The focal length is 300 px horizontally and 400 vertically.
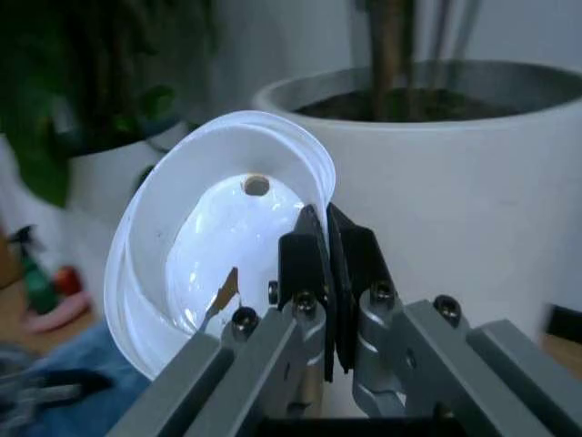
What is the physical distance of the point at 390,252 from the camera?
27.2 centimetres

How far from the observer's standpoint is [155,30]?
73.1cm

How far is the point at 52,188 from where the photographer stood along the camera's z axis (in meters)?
0.546

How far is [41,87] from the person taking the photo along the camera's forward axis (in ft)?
1.527

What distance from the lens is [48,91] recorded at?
46.5 cm
